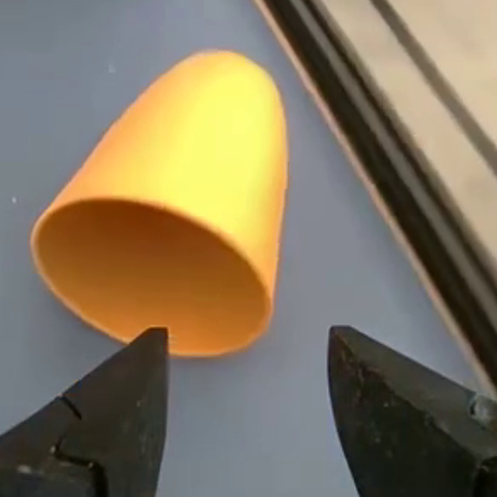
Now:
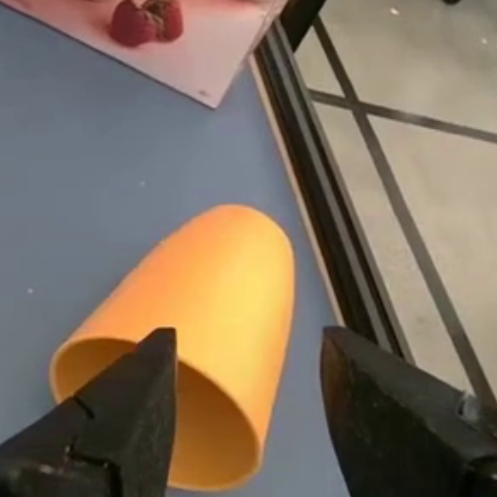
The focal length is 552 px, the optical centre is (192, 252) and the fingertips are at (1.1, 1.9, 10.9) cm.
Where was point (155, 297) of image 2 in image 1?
[136, 151]
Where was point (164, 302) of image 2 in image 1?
[146, 155]
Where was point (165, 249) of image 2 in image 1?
[142, 103]
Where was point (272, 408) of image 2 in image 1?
[278, 258]
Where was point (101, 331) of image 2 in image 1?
[80, 192]
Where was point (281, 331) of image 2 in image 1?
[279, 173]
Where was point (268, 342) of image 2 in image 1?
[265, 189]
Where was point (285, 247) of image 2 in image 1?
[268, 84]
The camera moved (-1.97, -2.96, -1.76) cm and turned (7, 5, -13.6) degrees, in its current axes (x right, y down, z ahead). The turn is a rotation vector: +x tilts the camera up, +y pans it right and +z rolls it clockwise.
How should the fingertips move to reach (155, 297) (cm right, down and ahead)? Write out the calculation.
Match in image 1: (136, 151)
Lens distortion: small
Corrected for the turn = (136, 151) rotated by (-7, -5, 13.6) degrees = (106, 202)
Parallax in y = 202 − 297 = -95 px
Pixels from centre = 202 − 252 = -50 px
Depth = (focal length × move down − pixels from centre × move ahead) / parallax = (552 × (-2.96) − (-50) × (-1.76)) / (-95) = (-1633.92 − 88) / (-95) = -1721.92 / (-95) = 18.1 cm
Right of the camera = (x − centre x) × depth / focal length = (155 − 192) × 18.1 / 552 = -1.2 cm
Down from the camera = (y − centre y) × depth / focal length = (297 − 252) × 18.1 / 552 = 1.5 cm
Offset = (right, down, depth) − fingertips = (-1.2, 1.5, 18.1) − (1.1, 1.9, 10.9) = (-2.3, -0.4, 7.2) cm
Between the fingers? no
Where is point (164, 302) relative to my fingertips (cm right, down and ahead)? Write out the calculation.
Match in image 1: (146, 155)
Lens distortion: small
Corrected for the turn = (146, 155) rotated by (-7, -5, 13.6) degrees = (115, 209)
Parallax in y = 209 − 302 = -93 px
Pixels from centre = 209 − 252 = -43 px
Depth = (focal length × move down − pixels from centre × move ahead) / parallax = (552 × (-2.96) − (-43) × (-1.76)) / (-93) = (-1633.92 − 75.68) / (-93) = -1709.6 / (-93) = 18.4 cm
Right of the camera = (x − centre x) × depth / focal length = (164 − 192) × 18.4 / 552 = -0.9 cm
Down from the camera = (y − centre y) × depth / focal length = (302 − 252) × 18.4 / 552 = 1.7 cm
Offset = (right, down, depth) − fingertips = (-0.9, 1.7, 18.4) − (1.1, 1.9, 10.9) = (-2.0, -0.2, 7.5) cm
Between the fingers? no
